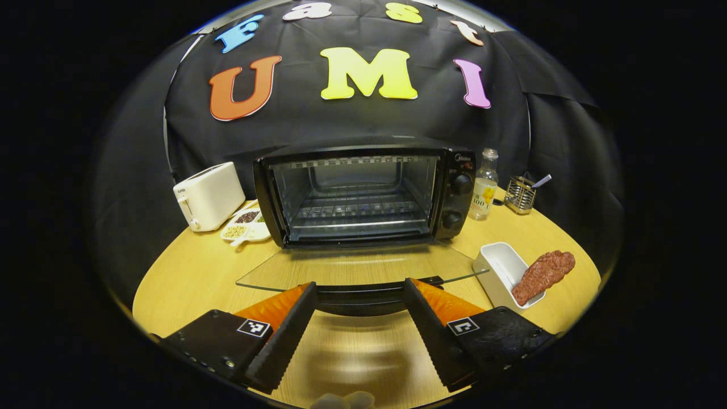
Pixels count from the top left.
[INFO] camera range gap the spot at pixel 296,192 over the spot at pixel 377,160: 11.2 cm
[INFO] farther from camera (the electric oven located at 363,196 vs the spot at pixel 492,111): the spot at pixel 492,111
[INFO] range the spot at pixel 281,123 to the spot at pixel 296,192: 34.3 cm
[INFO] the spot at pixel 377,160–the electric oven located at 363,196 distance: 18.7 cm
